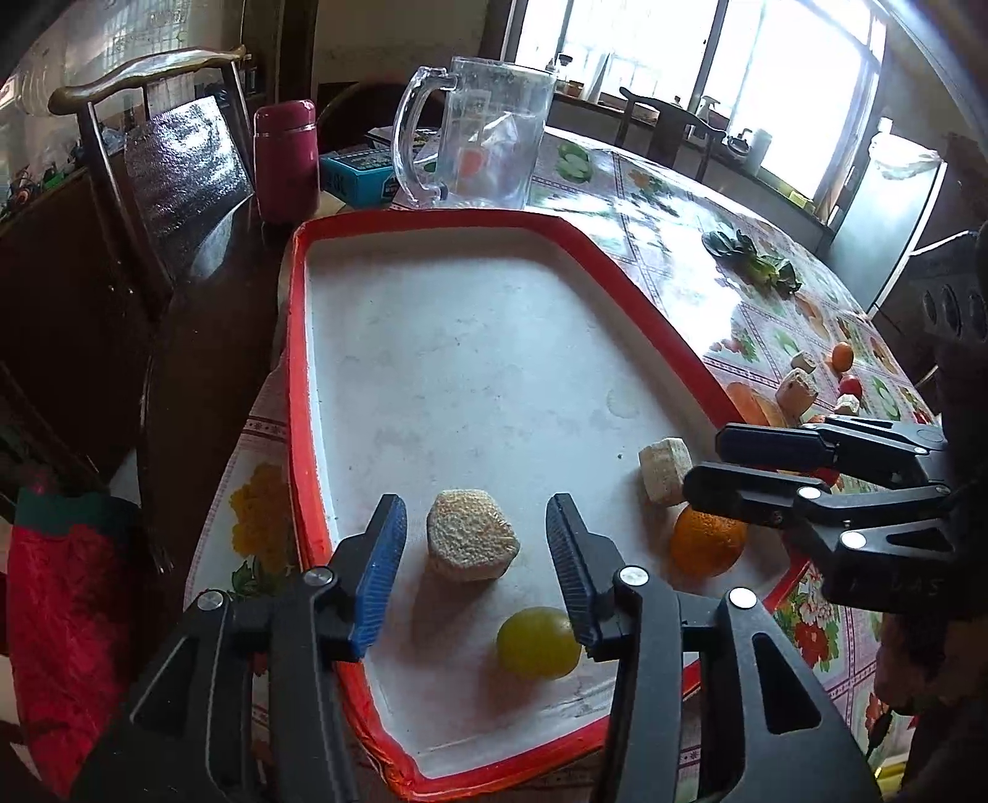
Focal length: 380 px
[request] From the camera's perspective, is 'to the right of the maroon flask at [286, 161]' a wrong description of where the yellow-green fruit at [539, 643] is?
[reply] no
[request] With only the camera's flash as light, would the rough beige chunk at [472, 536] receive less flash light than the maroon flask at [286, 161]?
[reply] no
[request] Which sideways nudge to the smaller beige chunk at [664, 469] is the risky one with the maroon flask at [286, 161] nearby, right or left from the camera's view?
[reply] left
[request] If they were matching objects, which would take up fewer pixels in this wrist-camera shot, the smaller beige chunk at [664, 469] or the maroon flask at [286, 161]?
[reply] the maroon flask
